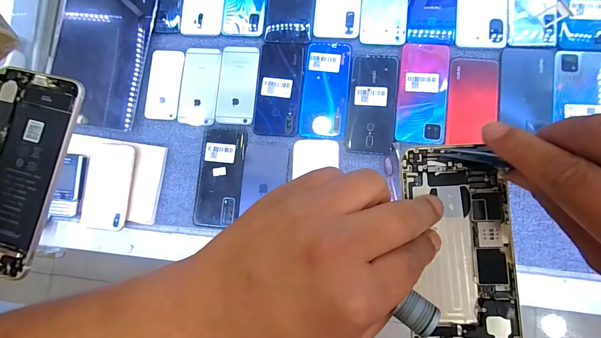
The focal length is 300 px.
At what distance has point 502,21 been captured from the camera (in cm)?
46.3

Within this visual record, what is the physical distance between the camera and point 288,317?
0.14m

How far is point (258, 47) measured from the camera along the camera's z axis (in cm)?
51.6

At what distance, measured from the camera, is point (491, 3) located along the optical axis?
1.570ft

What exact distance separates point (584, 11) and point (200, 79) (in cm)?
61.2

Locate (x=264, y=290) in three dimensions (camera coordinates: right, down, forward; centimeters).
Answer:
(-1.6, 5.6, 14.1)

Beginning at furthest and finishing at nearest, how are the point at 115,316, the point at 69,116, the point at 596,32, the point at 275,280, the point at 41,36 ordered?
the point at 41,36, the point at 596,32, the point at 69,116, the point at 115,316, the point at 275,280

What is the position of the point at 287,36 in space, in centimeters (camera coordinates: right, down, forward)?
(-2.2, -22.6, 51.3)

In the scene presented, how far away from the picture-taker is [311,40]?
506 mm

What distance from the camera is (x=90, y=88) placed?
0.74 meters

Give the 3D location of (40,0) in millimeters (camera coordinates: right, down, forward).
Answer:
(-482, -313, 561)

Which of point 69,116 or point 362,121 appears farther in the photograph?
point 362,121

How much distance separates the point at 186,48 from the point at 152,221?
0.30 meters

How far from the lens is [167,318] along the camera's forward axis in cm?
15.6

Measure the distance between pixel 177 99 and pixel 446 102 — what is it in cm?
44.3

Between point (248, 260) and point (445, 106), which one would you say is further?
point (445, 106)

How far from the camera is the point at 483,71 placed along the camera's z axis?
0.47 meters

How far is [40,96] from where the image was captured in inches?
9.55

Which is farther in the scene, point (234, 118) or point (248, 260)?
point (234, 118)

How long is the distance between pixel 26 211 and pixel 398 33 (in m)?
0.52

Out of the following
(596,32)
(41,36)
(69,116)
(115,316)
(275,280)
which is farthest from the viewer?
(41,36)

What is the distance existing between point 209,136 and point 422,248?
1.347 feet

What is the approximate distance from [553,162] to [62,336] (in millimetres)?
268
